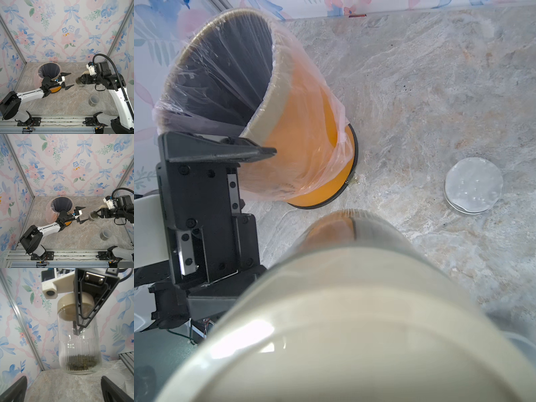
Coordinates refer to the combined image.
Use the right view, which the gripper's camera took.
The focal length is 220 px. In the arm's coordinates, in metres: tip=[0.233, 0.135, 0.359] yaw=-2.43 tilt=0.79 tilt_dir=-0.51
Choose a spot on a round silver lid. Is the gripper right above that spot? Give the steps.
Round silver lid: at (473, 184)
Spot straight below the gripper: (422, 281)
Error right in the picture ~ 0.093 m
Error up in the picture ~ 0.140 m
Picture right, in the arm's axes = (cos(yaw), sin(yaw)) = (cos(-2.43), sin(-2.43)) = (-0.757, -0.653)
Picture up, in the arm's axes = (-sin(yaw), cos(yaw)) = (0.653, -0.757)
Move = error right * picture right + error up * picture up = 0.093 * (-0.757, -0.653) + 0.140 * (0.653, -0.757) = (0.021, -0.167) m
Target = tip + move = (0.233, 0.135) + (0.021, -0.167) = (0.254, -0.032) m
Distance to move = sqrt(0.021**2 + (-0.167)**2) = 0.168 m
Lined up (within 0.02 m)? 0.168 >= 0.02, so no
